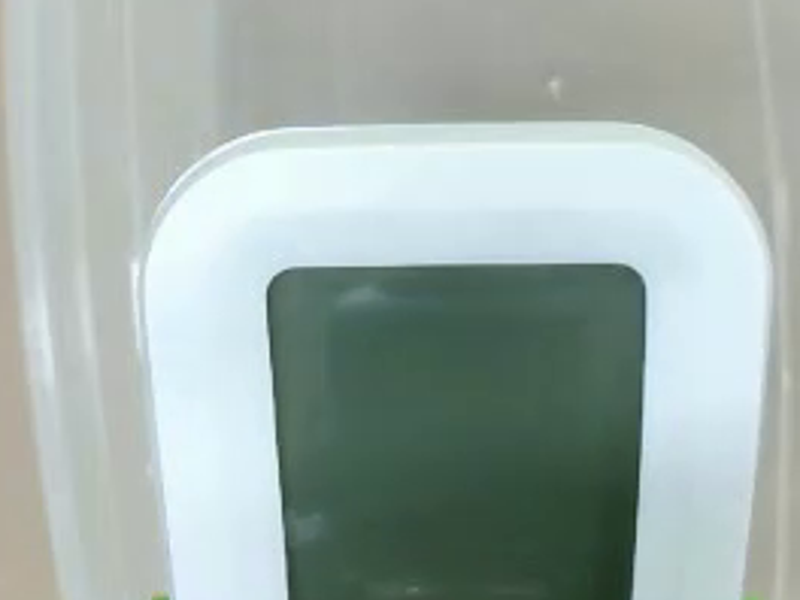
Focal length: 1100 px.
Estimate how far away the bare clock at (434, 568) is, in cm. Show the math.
True size ≈ 6.0 cm
Opposite edges: (174, 568), (740, 568)
Size in the image = 740 - 174 = 566 px
Depth = focal length × true size / size in the image = 1100 × 6.0 / 566 = 11.7 cm
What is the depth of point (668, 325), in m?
0.10
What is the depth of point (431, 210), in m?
0.10
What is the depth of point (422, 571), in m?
0.11
